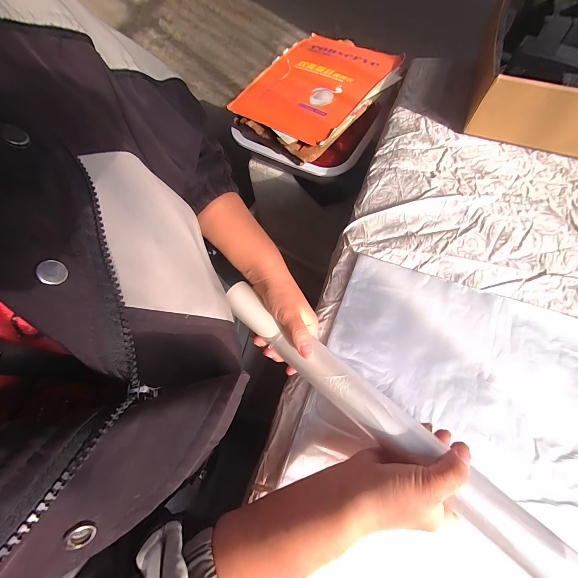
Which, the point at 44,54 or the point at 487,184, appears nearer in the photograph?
the point at 44,54

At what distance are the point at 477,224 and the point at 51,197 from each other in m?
0.473

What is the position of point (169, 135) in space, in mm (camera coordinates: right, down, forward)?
(-102, -130, 236)

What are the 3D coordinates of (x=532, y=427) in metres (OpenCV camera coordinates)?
(0.265, 0.151, 0.304)

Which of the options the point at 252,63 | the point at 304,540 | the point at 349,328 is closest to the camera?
the point at 304,540

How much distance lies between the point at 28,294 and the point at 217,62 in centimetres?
194.7

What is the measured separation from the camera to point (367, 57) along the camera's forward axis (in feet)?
1.945

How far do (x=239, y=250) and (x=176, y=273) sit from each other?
112mm

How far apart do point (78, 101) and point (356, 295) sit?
0.318m

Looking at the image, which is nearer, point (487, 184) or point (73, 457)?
point (73, 457)

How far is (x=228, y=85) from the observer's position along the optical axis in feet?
4.675

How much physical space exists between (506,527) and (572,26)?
0.764 meters

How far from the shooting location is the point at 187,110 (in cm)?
25.3

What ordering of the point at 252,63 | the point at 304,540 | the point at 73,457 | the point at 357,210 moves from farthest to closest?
1. the point at 252,63
2. the point at 357,210
3. the point at 304,540
4. the point at 73,457

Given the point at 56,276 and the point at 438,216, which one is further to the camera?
the point at 438,216

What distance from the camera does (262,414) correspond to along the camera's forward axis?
0.449m

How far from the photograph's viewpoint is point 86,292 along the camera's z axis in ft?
0.429

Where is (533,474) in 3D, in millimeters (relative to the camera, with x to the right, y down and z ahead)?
(252, 191, 287)

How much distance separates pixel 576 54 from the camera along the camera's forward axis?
1.502ft

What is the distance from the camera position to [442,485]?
0.707 feet

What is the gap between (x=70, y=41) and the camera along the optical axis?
0.165 metres

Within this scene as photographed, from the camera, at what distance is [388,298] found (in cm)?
36.5

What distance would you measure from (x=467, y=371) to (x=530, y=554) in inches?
6.24
